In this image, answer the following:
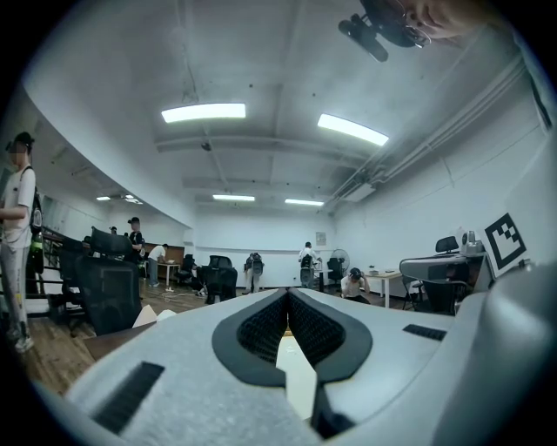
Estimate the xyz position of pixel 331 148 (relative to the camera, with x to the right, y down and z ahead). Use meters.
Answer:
(1.058, -1.666, 2.593)

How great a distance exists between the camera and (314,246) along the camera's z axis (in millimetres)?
5121

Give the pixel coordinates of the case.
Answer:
(298, 370)

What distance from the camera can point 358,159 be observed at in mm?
2948

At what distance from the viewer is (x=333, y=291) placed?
3.91 metres

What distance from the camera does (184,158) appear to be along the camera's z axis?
2.78m

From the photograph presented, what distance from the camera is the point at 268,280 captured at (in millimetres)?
4663

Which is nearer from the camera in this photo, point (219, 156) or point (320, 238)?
point (219, 156)

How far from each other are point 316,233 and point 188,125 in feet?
17.18

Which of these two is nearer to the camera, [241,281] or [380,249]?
[380,249]

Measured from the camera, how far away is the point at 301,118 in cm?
215.5

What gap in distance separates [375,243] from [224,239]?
5033 millimetres

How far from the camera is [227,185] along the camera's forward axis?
3627 mm

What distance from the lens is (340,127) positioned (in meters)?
1.52

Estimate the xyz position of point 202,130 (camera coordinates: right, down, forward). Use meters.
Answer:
(-1.714, -1.982, 2.184)

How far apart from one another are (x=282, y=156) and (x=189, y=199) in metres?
3.52

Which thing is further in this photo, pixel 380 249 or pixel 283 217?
pixel 283 217

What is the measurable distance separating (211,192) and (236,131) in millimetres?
2354
